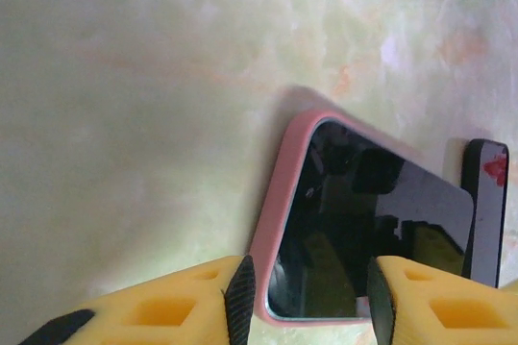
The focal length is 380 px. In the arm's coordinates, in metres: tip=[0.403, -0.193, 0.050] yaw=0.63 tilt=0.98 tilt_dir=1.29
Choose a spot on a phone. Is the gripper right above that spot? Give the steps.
Phone: pixel (349, 202)
Where the gripper would land: (227, 227)
Gap right in the picture: about 0.047 m
Gap up in the picture: about 0.004 m
Picture right, in the arm's axes = (cos(yaw), sin(yaw)) = (cos(0.63), sin(0.63)) = (0.808, 0.589)
Picture up, in the arm's axes = (-sin(yaw), cos(yaw)) = (-0.589, 0.808)
Move = gap right * picture right + gap up * picture up = 0.047 * (0.808, 0.589) + 0.004 * (-0.589, 0.808) = (0.036, 0.031) m
Goal = tip + move = (0.403, -0.193) + (0.036, 0.031) = (0.439, -0.162) m
Length of the move = sqrt(0.036^2 + 0.031^2) = 0.048 m
Lined up (within 0.02 m)? 0.048 >= 0.02, so no
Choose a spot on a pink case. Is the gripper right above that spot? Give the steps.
Pink case: pixel (295, 141)
Where the gripper would land: (227, 227)
Gap right in the picture: about 0.021 m
Gap up in the picture: about 0.028 m
Picture right, in the arm's axes = (cos(yaw), sin(yaw)) = (cos(0.63), sin(0.63)) = (0.808, 0.589)
Picture up, in the arm's axes = (-sin(yaw), cos(yaw)) = (-0.589, 0.808)
Move = gap right * picture right + gap up * picture up = 0.021 * (0.808, 0.589) + 0.028 * (-0.589, 0.808) = (0.000, 0.035) m
Goal = tip + move = (0.403, -0.193) + (0.000, 0.035) = (0.403, -0.158) m
Length of the move = sqrt(0.000^2 + 0.035^2) = 0.035 m
Lined up (within 0.02 m)? 0.035 >= 0.02, so no
